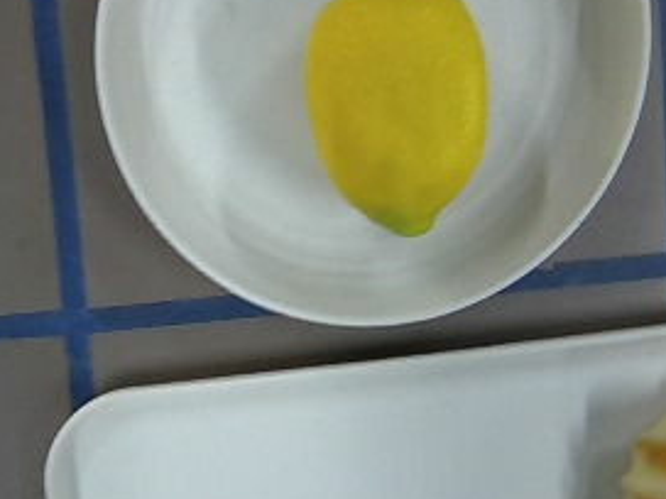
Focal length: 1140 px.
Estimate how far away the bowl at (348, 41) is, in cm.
40.7
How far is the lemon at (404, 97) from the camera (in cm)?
38.2
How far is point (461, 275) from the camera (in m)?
0.430
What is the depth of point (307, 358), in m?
0.447
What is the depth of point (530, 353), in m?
0.447
